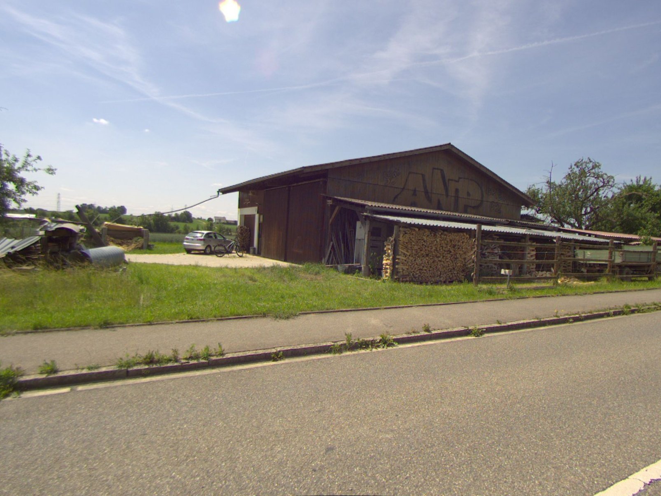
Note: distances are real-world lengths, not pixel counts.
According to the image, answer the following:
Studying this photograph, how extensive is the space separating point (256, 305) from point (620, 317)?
8021 millimetres

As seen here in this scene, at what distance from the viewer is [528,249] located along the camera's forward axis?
18737 millimetres

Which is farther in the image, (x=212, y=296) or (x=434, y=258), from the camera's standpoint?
(x=434, y=258)

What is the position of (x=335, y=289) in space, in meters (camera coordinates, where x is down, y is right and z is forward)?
(0.97, 0.12, 9.94)

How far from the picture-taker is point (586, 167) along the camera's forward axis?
34578 mm

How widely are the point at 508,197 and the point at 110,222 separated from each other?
86.2 ft

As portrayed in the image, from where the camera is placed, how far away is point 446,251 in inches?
619

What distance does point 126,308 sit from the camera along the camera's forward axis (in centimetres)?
672

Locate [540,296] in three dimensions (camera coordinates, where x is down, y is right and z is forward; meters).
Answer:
(1.23, 5.51, 10.45)

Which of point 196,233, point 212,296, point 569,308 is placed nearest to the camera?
point 212,296

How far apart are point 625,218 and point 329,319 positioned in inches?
1478

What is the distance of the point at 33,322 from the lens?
224 inches

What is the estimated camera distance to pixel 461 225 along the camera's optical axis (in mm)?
16301

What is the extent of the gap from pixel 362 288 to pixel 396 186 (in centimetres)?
1221

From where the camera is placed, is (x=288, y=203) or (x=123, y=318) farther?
(x=288, y=203)

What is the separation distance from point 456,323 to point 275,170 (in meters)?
15.2

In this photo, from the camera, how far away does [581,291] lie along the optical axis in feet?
39.6

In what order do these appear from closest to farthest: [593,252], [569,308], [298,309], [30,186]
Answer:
[298,309] < [569,308] < [30,186] < [593,252]

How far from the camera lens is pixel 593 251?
1757 centimetres

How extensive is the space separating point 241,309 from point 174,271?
6135 millimetres

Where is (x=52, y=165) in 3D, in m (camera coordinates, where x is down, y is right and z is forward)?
(-3.18, -11.22, 16.90)

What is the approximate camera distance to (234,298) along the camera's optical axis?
26.4 ft

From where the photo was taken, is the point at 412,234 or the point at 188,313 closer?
the point at 188,313
